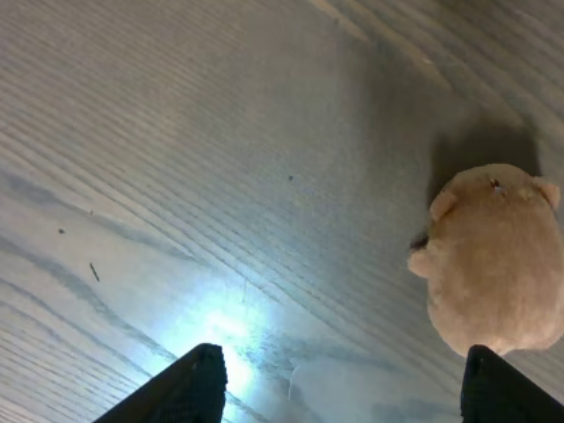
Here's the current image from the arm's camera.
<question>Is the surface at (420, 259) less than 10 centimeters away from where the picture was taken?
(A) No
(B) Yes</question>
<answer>A</answer>
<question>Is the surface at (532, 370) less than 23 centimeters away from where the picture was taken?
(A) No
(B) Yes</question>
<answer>A</answer>
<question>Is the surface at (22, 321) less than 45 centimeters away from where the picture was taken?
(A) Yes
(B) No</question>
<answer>A</answer>
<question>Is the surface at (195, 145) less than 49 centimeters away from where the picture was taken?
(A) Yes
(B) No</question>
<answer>A</answer>
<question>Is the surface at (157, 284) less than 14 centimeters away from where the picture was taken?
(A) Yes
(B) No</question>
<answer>B</answer>
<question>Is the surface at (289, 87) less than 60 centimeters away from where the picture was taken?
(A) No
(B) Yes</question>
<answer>B</answer>
